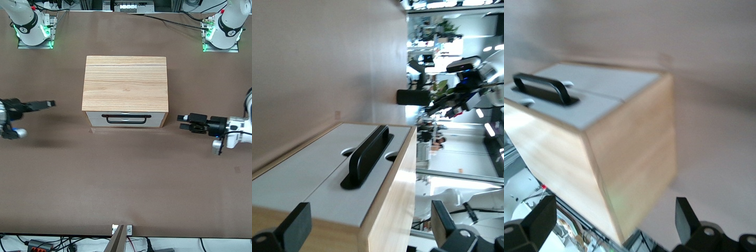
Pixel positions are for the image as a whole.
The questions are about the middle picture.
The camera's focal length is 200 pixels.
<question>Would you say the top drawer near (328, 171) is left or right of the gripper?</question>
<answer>Left</answer>
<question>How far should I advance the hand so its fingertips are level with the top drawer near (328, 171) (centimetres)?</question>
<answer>Around 14.6 centimetres</answer>
